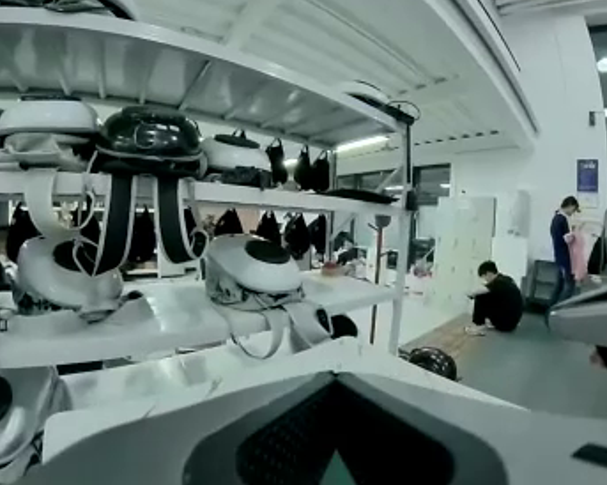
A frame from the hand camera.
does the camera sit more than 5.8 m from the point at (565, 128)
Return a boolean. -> False
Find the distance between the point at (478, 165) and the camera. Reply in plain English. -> About 3.82 m from the camera.
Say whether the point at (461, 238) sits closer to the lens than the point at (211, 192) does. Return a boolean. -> False
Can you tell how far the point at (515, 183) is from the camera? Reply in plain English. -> Maybe 3.34 m.
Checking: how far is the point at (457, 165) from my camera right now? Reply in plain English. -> Estimated at 4.13 m.
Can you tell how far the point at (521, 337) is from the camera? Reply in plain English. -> 2.34 m.
